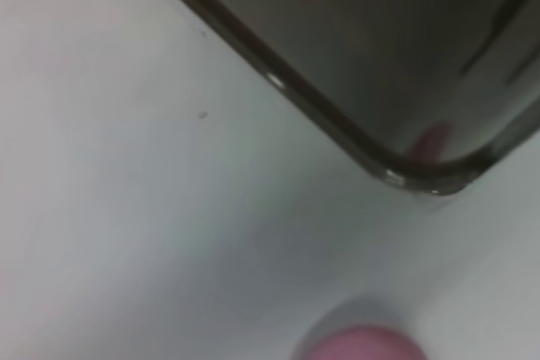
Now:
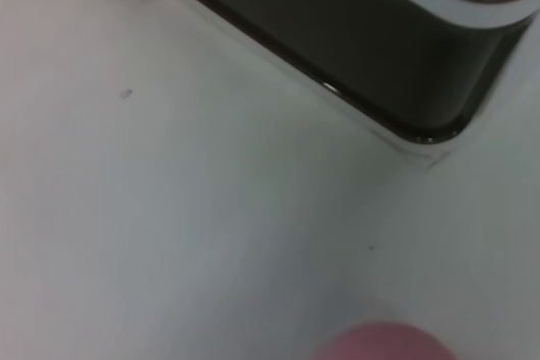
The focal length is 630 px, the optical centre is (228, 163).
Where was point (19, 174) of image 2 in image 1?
[112, 167]
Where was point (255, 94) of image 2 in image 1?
[304, 130]
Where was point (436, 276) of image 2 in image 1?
[424, 292]
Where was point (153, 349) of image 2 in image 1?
[207, 317]
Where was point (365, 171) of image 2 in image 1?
[382, 205]
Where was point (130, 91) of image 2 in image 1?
[205, 112]
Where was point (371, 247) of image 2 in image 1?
[379, 264]
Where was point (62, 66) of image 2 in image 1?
[151, 83]
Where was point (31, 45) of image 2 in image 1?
[127, 61]
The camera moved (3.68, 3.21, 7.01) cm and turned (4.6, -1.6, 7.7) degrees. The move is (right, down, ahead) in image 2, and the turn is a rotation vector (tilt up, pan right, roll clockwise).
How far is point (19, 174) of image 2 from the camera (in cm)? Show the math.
In image 1: (112, 167)
Lens distortion: small
Corrected for the turn = (112, 167) rotated by (-4.6, 1.6, -7.7) degrees = (135, 232)
Parallax in x = 135 - 19 = 116 px
Pixels from centre = 135 - 228 = -93 px
Depth = (focal length * move right - pixels from centre * move ahead) / parallax = (630 * 3.68 - (-93) * 7.01) / 116 = (2318.4 - (-651.93)) / 116 = 2970.33 / 116 = 25.6 cm
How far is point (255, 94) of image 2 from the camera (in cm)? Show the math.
In image 1: (304, 130)
Lens distortion: small
Corrected for the turn = (304, 130) rotated by (-4.6, 1.6, -7.7) degrees = (320, 169)
Parallax in y = 169 - 94 = 75 px
Pixels from centre = 169 - 163 = 6 px
Depth = (focal length * move down - pixels from centre * move ahead) / parallax = (630 * 3.21 - 6 * 7.01) / 75 = (2022.3 - 42.06) / 75 = 1980.24 / 75 = 26.4 cm
